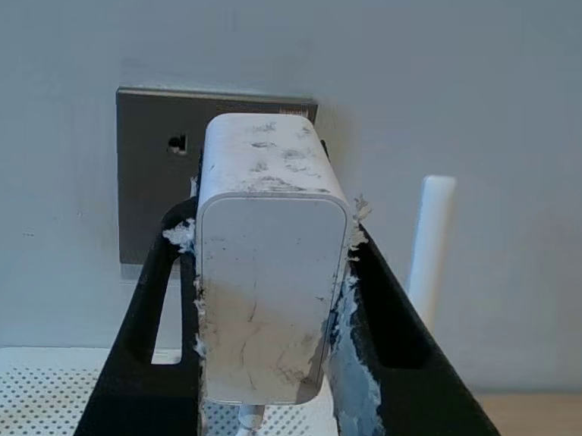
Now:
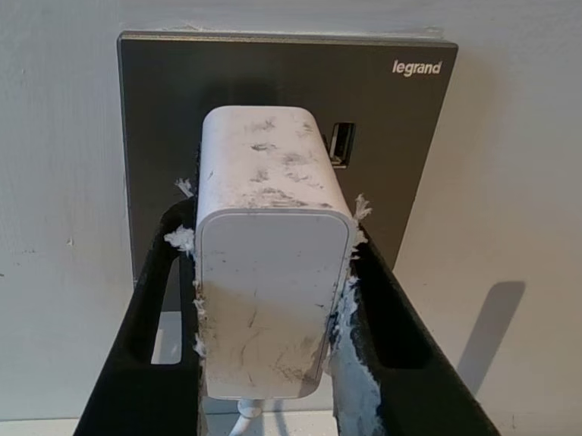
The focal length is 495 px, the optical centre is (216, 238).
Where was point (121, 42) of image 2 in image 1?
[117, 95]
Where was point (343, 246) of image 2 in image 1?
moved
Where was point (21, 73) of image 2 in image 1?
[57, 107]
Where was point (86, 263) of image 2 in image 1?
[89, 229]
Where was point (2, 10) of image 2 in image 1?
[49, 70]
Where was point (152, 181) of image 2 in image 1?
[134, 176]
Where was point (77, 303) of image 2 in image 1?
[80, 257]
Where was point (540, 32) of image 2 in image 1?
[370, 96]
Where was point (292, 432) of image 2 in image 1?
hidden
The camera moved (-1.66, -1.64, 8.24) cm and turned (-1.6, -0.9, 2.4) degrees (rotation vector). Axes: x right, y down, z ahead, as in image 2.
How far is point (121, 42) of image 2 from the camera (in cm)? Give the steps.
Match in image 1: (117, 95)
Lens distortion: small
Corrected for the turn = (117, 95) rotated by (1.6, 0.9, -2.4) degrees = (118, 85)
Shift in y = 85 - 42 = 43 px
Pixels from centre = 85 - 238 = -153 px
Depth = (focal length * move down - pixels from centre * move ahead) / shift = (495 * (-1.64) - (-153) * 8.24) / 43 = (-811.8 - (-1260.72)) / 43 = 448.92 / 43 = 10.4 cm
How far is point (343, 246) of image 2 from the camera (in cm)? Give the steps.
Match in image 1: it moved, so can't triangulate
Estimated depth ≈ 9.2 cm
